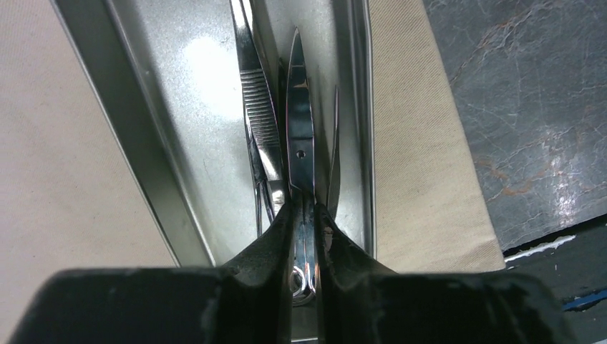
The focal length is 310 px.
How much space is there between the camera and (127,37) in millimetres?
116

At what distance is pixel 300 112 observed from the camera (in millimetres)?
121

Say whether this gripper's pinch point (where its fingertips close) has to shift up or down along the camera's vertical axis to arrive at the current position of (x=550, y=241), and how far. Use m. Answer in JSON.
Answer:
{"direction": "down", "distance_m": 0.021}

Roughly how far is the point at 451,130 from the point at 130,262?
0.179 metres

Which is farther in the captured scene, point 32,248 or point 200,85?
point 32,248

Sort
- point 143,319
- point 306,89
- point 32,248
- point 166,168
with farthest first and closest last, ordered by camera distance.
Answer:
point 32,248 > point 166,168 > point 306,89 > point 143,319

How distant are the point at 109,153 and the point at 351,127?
0.109 m

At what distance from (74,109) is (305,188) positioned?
0.102 m

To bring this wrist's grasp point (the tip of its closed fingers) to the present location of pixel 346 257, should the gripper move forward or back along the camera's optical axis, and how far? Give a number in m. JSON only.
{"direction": "back", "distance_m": 0.065}

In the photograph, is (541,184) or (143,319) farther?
(541,184)

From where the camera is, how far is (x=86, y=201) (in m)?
0.150

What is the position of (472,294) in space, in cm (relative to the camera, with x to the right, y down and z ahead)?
(1.8, 1.3, 3.3)

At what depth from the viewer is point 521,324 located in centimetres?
3.1

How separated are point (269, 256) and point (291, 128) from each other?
5.5cm

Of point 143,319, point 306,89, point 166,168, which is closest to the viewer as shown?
point 143,319

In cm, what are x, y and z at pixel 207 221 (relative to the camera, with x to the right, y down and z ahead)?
(-5.2, 2.5, 15.9)

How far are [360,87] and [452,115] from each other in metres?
0.042

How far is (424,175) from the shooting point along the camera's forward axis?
0.482 ft

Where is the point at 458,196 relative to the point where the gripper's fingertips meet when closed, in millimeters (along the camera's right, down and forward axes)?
(77, -7, 4)

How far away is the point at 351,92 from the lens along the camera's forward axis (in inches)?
5.08

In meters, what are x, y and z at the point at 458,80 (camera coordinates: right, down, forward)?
(0.064, -0.039, 0.130)

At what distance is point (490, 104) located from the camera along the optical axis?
0.136m

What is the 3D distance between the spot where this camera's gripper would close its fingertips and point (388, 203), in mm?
42

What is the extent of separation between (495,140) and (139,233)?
0.183m

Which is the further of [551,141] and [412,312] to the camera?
[551,141]

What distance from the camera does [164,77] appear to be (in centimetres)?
12.4

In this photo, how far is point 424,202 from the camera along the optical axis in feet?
0.508
